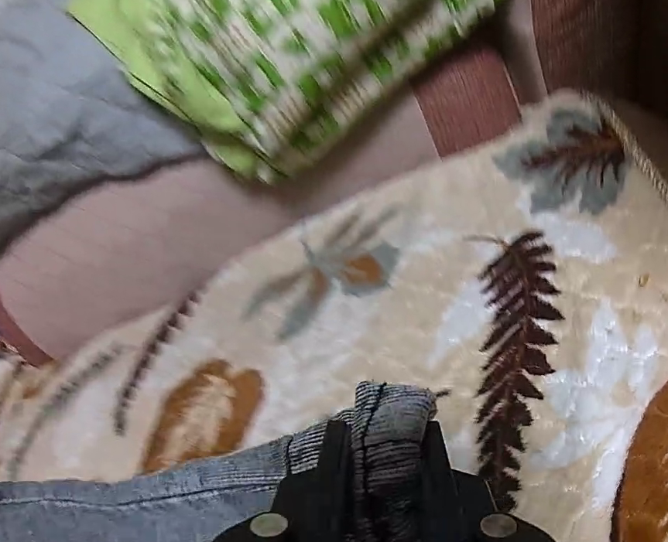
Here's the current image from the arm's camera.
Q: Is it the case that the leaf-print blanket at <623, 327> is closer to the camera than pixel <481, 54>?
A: yes
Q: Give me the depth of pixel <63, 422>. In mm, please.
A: 473 mm
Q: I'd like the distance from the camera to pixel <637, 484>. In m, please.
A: 0.19 m
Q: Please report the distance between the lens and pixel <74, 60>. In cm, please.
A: 42 cm
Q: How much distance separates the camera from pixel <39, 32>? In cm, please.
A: 44 cm
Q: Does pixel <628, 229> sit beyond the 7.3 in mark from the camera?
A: yes
